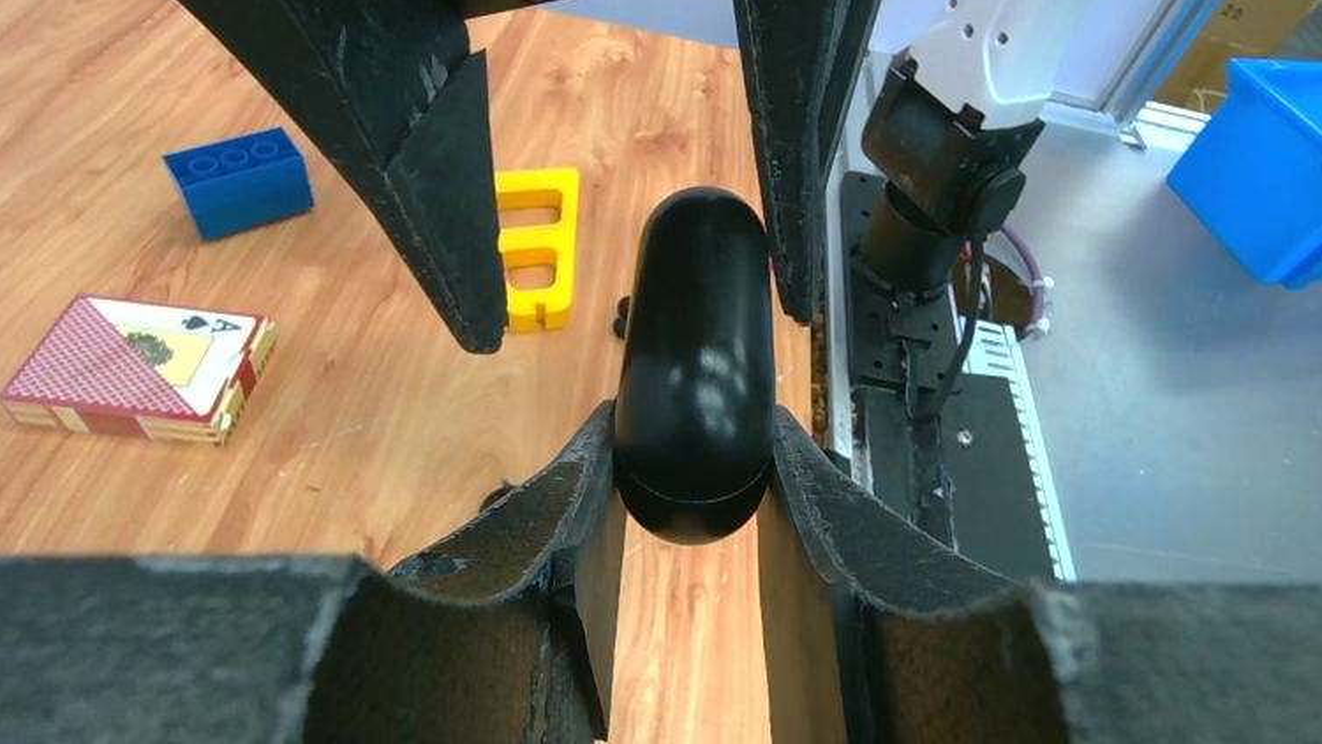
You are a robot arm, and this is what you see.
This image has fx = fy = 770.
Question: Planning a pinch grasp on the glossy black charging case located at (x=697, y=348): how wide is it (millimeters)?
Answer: 23 mm

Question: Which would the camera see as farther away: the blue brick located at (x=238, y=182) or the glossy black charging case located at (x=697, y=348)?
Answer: The blue brick

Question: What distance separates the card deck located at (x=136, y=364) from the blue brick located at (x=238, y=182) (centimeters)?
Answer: 11.9 cm

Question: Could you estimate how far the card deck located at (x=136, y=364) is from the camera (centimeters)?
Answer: 35.4 cm

